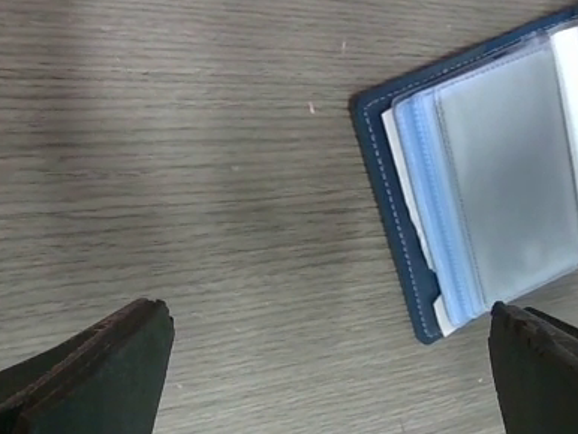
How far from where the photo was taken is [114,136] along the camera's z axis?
17.5 centimetres

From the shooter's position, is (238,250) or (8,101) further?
(238,250)

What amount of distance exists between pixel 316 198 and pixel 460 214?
5.7cm

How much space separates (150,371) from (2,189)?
0.227 feet

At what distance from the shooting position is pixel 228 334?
7.87 inches

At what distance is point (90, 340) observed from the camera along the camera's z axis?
11.9 centimetres

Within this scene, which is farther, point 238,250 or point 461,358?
point 461,358

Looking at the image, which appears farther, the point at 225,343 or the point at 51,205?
the point at 225,343

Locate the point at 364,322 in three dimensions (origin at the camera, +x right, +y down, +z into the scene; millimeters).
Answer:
(29, 40, 220)

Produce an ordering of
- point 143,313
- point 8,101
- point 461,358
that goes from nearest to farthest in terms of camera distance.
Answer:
point 143,313 < point 8,101 < point 461,358

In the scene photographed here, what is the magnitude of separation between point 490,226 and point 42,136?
15.5 centimetres

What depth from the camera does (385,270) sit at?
219 mm

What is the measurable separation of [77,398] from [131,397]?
1.06 inches

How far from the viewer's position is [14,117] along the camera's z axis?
0.164 metres

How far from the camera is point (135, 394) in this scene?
4.96 inches

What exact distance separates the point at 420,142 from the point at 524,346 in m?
0.102

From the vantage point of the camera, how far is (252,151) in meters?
0.191

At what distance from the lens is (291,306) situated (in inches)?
8.13

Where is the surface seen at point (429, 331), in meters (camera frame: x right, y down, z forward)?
(0.056, 0.045, 0.227)

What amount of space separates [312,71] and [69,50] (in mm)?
72

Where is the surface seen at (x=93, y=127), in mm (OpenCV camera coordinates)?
(-55, -25, 172)

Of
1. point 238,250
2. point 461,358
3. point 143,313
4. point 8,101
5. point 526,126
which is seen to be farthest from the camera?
point 461,358

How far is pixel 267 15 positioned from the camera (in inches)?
7.25
